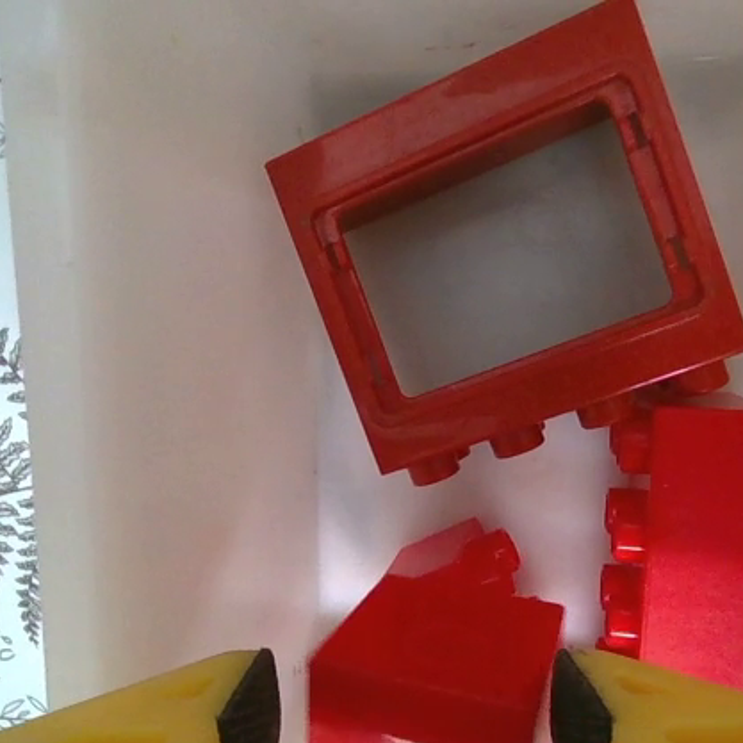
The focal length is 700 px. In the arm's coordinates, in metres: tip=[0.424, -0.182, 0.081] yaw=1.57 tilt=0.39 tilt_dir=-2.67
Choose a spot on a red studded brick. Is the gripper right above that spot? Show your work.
Red studded brick: pixel (442, 660)
Spot straight below the gripper: (415, 682)
Gap right in the image ≈ 0.003 m
Gap up in the image ≈ 0.003 m
Image right, in the arm's axes = (cos(yaw), sin(yaw)) = (cos(1.57), sin(1.57)) = (0.001, 1.000)
Image up, in the arm's axes = (-sin(yaw), cos(yaw)) = (-1.000, 0.001)
Move = gap right × image right + gap up × image up = 0.003 × (0.001, 1.000) + 0.003 × (-1.000, 0.001) = (-0.003, 0.003) m
New position = tip + move = (0.424, -0.182) + (-0.003, 0.003) = (0.421, -0.179) m
Distance to move = √((-0.003)² + 0.003²) = 0.004 m
Lined up (within 0.02 m)? 0.004 < 0.02, so yes
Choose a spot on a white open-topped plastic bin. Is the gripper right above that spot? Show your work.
White open-topped plastic bin: pixel (164, 355)
Spot straight below the gripper: (415, 682)
Gap right in the image ≈ -0.034 m
Gap up in the image ≈ 0.045 m
Image right, in the arm's axes = (cos(yaw), sin(yaw)) = (cos(1.57), sin(1.57)) = (0.001, 1.000)
Image up, in the arm's axes = (-sin(yaw), cos(yaw)) = (-1.000, 0.001)
Move = gap right × image right + gap up × image up = -0.034 × (0.001, 1.000) + 0.045 × (-1.000, 0.001) = (-0.045, -0.034) m
New position = tip + move = (0.424, -0.182) + (-0.045, -0.034) = (0.379, -0.216) m
Distance to move = √((-0.045)² + (-0.034)²) = 0.056 m
Lined up (within 0.02 m)? 0.056 ≥ 0.02, so no
